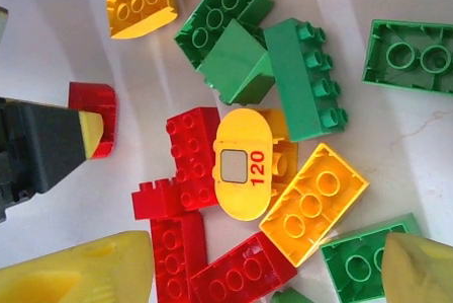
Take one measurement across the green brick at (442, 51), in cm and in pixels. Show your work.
True span ≈ 3.2 cm
Edges: (436, 92), (447, 24)
Apparent span = √((447 − 436)² + (92 − 24)²) = 69 px
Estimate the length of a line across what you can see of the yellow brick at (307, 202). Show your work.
True span ≈ 3.2 cm
Edges: (288, 187), (334, 224)
Apparent span = √((334 − 288)² + (224 − 187)²) = 59 px
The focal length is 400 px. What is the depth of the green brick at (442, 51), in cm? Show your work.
Depth = focal length × true span / apparent span = 400 × 3.2 / 69 = 18.6 cm
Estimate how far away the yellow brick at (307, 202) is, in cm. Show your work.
Depth = focal length × true span / apparent span = 400 × 3.2 / 59 = 21.7 cm
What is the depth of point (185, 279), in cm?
26.2
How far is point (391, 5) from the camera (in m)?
0.212
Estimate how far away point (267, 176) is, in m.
0.215
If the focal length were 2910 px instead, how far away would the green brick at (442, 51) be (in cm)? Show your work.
Depth = focal length × true span / apparent span = 2910 × 3.2 / 69 = 135.0 cm
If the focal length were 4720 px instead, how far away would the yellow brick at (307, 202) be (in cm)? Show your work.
Depth = focal length × true span / apparent span = 4720 × 3.2 / 59 = 256.0 cm
